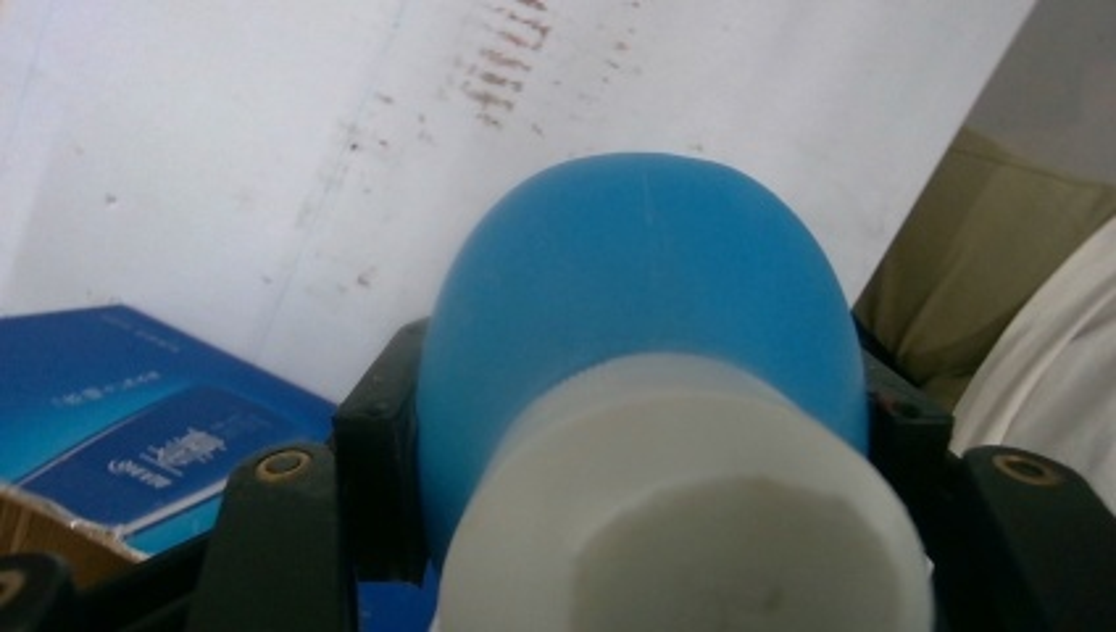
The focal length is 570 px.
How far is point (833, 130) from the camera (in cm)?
31.1
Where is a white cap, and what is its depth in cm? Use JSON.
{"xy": [675, 509], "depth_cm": 5.1}
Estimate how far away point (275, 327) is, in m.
0.340
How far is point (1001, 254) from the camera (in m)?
0.407
